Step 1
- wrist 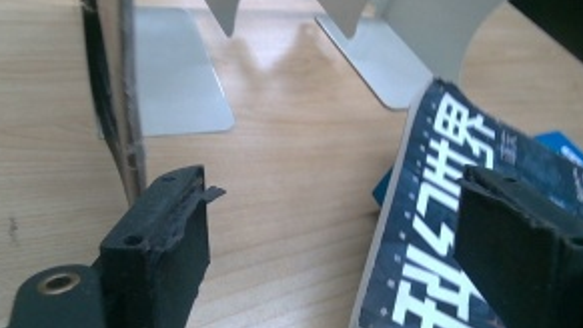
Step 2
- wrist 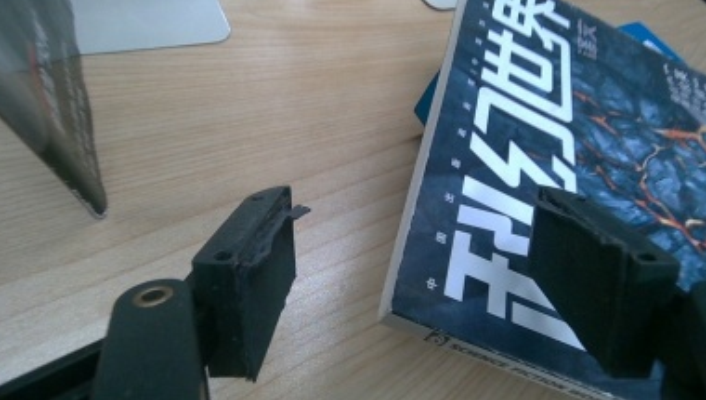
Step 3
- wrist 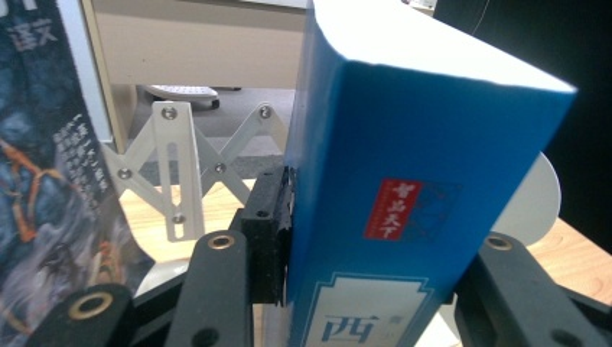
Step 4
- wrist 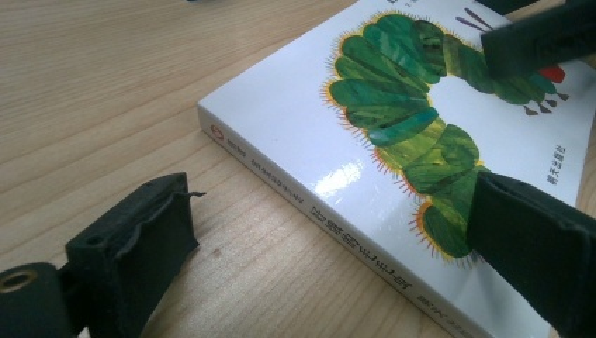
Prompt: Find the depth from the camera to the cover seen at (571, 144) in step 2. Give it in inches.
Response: Estimated at 5.7 inches.

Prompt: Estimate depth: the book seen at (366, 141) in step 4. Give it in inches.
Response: About 4.5 inches.

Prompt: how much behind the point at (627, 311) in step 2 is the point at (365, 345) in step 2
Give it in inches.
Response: Roughly 3.1 inches.

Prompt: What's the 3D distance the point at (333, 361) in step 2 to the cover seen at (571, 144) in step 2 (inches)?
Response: Just about 4.5 inches.

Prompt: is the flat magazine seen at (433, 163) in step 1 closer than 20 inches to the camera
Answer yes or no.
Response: Yes.

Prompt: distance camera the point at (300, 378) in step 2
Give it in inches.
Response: Close to 5.2 inches.

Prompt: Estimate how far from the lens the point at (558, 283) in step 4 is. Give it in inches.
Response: Roughly 2.4 inches from the viewpoint.

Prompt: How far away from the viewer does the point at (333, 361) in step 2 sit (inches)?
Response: It's roughly 5.5 inches from the lens.

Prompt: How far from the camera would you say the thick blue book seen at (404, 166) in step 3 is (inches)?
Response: Maybe 2.0 inches.

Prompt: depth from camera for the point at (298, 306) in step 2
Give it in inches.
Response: About 5.7 inches from the camera.

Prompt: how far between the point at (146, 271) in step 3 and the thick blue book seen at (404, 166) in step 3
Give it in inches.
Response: roughly 11.0 inches

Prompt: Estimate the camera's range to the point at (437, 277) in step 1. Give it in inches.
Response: Somewhere near 7.2 inches.

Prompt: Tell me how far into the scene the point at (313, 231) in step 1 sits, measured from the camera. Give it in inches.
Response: Estimated at 9.9 inches.

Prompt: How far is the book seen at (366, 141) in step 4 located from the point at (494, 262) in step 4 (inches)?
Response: About 2.2 inches apart.

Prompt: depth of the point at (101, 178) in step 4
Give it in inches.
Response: It's about 4.1 inches away.

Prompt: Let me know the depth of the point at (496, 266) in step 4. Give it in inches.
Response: I'd say 3.2 inches.

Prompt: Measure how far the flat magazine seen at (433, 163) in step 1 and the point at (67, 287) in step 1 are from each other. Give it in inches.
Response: About 8.1 inches, straight-line.

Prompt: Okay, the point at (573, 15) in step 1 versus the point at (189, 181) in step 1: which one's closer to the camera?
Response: The point at (189, 181) in step 1, it seems.

